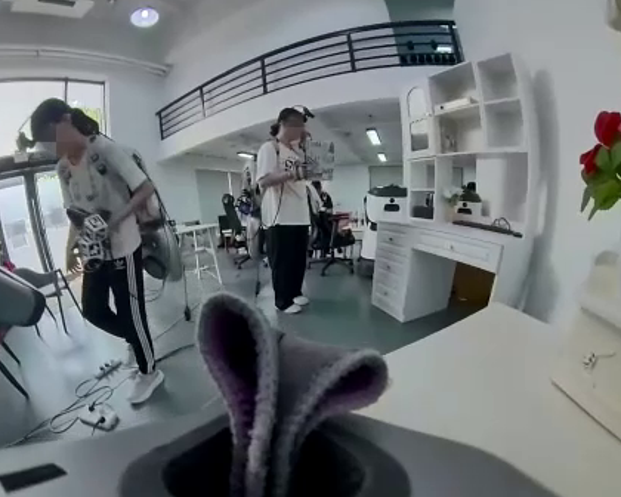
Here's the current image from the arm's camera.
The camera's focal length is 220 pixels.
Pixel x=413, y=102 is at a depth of 1.8 m.
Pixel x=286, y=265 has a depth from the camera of 1.8 m.
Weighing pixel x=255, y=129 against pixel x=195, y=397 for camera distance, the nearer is pixel x=195, y=397.
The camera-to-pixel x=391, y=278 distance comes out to 1.8 m.
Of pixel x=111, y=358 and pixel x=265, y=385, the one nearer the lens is pixel x=265, y=385.
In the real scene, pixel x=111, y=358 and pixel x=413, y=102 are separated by 3.1 m, point to point.
